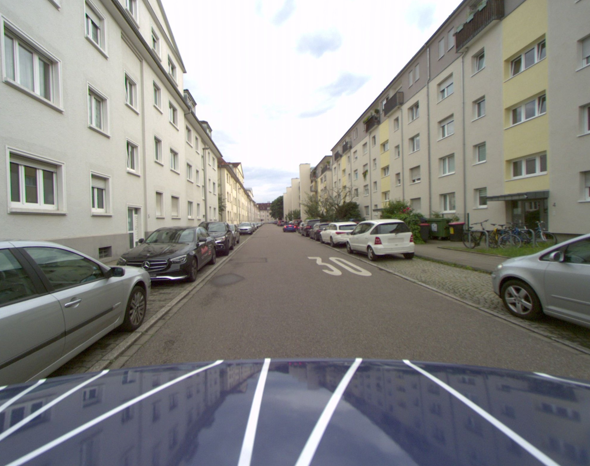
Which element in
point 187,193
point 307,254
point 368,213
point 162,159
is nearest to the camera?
point 307,254

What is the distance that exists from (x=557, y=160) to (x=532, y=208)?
368cm

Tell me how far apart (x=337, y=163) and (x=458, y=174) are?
107 ft

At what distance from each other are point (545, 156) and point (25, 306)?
18949 mm

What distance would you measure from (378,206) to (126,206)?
2754cm

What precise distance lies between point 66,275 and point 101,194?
8.74 m

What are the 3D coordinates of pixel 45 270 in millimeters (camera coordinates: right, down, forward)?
(-2398, 363, 2355)

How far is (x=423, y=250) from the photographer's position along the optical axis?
1347cm

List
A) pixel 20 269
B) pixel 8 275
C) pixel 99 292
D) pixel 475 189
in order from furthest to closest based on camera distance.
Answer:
1. pixel 475 189
2. pixel 99 292
3. pixel 20 269
4. pixel 8 275

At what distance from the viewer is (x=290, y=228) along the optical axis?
38.8 meters

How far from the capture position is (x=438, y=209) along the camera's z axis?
21.7 meters

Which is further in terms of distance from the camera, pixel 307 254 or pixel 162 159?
pixel 162 159

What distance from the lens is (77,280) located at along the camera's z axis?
107 inches

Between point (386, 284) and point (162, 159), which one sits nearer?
point (386, 284)

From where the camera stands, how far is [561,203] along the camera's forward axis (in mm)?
13206

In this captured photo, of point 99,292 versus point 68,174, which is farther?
point 68,174

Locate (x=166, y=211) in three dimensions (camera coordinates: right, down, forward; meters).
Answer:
(-7.86, -1.32, 15.50)

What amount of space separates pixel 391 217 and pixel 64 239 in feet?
65.3

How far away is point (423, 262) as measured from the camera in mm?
10758

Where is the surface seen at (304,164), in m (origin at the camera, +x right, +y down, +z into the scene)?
(1.99, -17.84, 70.38)

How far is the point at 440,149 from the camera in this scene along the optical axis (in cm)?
2118

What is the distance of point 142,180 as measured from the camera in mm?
12786

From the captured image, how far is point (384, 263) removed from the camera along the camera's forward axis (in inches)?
427
